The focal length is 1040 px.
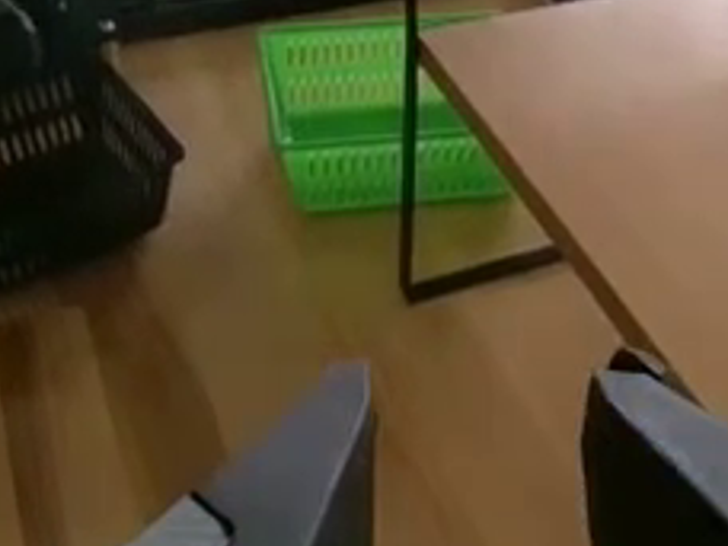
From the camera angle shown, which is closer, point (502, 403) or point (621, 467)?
point (621, 467)

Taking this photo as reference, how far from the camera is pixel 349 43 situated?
24.06 inches

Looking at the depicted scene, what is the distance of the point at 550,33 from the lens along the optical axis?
0.435 m

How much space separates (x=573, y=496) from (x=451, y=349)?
95mm

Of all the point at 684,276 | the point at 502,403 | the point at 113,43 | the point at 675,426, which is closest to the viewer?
the point at 675,426

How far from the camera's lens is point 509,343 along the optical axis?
50.8cm

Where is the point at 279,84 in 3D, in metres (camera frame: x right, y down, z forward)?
(-0.050, -0.112, 0.612)

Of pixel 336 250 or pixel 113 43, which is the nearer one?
pixel 336 250

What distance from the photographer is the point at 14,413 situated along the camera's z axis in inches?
18.38

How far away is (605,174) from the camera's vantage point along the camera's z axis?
0.367 meters

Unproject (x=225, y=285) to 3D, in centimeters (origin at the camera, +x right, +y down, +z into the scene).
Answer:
(-7.0, 0.6, 52.9)

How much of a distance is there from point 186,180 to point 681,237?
0.321 meters

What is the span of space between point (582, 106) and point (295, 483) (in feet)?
1.121

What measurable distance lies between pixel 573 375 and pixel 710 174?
15.5 cm

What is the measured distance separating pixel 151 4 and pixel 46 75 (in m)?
0.154

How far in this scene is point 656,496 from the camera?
8.4cm

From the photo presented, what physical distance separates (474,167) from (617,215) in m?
0.211

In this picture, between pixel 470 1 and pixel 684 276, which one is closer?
pixel 684 276

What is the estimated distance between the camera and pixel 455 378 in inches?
19.34

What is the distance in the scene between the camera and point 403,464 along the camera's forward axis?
0.454m

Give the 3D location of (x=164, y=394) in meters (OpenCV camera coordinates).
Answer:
(-0.090, 0.055, 0.477)

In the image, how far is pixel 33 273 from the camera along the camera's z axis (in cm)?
52.3

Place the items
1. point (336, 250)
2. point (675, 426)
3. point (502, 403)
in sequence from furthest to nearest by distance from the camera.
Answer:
point (336, 250), point (502, 403), point (675, 426)
